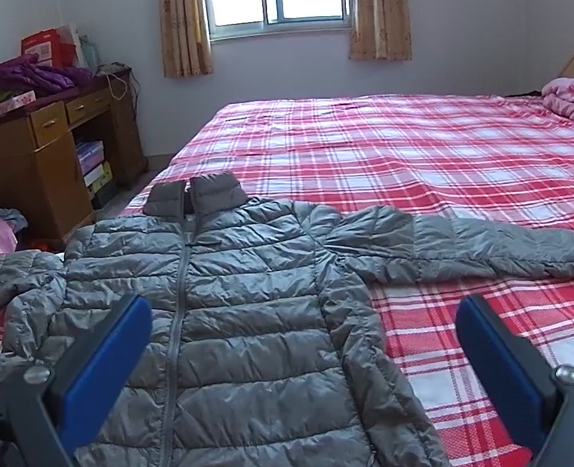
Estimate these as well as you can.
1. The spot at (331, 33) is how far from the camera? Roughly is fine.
I'd say 205 cm.
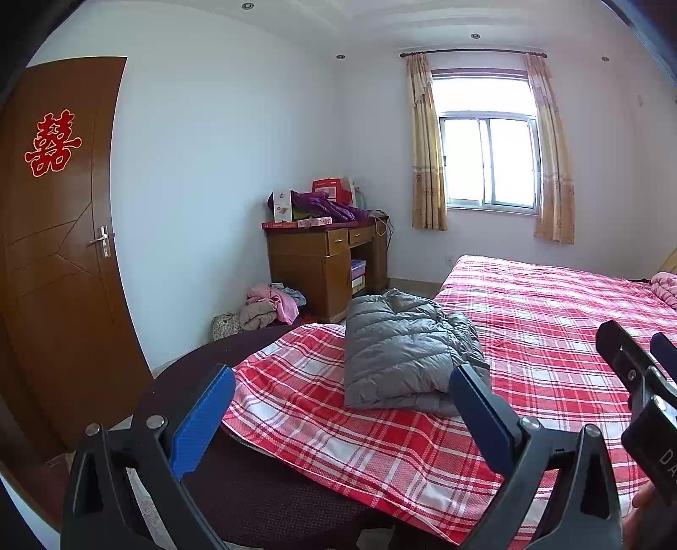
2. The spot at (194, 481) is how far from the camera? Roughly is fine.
I'd say 25 cm.
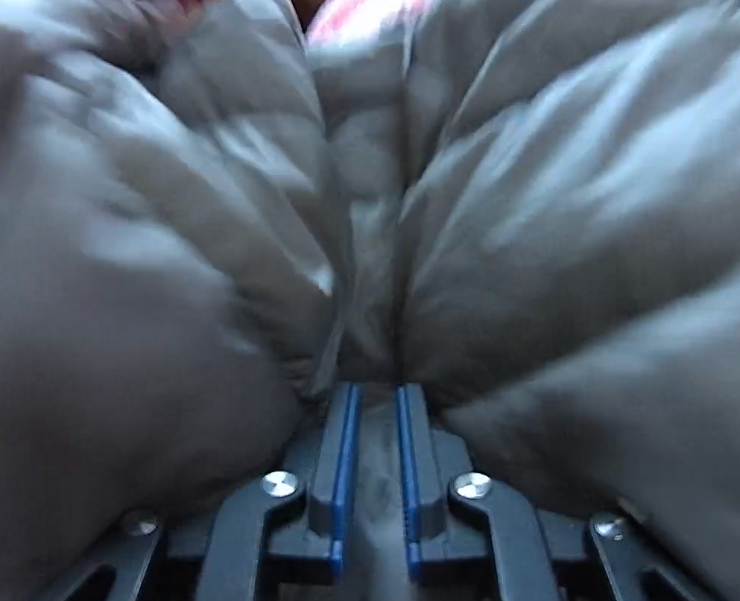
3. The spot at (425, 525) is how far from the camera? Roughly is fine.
I'd say 8 cm.
